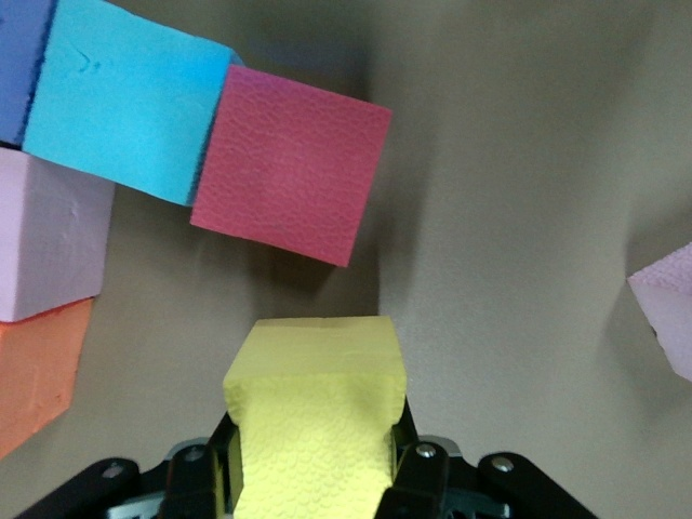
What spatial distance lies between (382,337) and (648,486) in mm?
202

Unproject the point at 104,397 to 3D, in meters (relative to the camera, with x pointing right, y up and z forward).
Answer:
(-0.129, -0.072, 0.219)

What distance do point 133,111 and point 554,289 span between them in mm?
211

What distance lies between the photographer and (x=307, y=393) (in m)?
0.126

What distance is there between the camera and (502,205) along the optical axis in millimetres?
215

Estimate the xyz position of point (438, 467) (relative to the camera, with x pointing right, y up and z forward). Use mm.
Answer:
(23, -53, 107)

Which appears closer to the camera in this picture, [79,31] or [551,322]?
[79,31]

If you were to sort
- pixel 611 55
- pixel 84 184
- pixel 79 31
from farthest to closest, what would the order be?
pixel 611 55 → pixel 84 184 → pixel 79 31

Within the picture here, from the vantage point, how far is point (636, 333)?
0.226 meters

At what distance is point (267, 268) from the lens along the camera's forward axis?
0.701ft

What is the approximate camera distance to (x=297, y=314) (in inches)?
8.54

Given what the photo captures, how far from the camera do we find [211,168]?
0.150 m

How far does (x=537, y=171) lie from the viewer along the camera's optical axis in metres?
0.214

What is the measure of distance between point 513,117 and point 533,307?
0.099 m

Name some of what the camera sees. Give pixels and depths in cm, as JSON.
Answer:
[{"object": "yellow block", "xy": [314, 421], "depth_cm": 12.7}, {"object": "red block", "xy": [290, 162], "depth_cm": 15.0}]

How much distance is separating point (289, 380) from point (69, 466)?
0.591ft

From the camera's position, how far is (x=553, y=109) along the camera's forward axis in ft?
0.691

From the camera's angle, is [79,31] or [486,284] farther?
[486,284]
